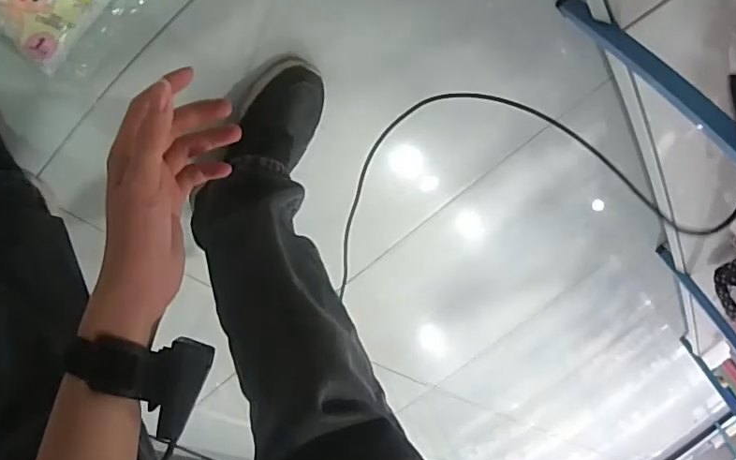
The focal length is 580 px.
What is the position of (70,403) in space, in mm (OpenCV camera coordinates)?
(-191, 105, 318)

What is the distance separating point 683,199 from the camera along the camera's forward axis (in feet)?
3.778

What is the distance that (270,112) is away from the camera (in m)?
0.743

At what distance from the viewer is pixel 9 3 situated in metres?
0.482

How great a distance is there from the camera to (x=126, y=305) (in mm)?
345

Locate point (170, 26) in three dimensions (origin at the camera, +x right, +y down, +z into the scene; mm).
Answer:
(-243, -247, 643)

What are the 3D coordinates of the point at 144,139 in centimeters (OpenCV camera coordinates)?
(-14.1, -5.7, 34.0)

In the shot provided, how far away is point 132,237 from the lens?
34.0 cm

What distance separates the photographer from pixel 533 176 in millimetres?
1147

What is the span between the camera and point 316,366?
19.81 inches

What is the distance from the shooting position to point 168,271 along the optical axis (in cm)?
37.6

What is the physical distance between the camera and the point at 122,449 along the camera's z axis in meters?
0.334
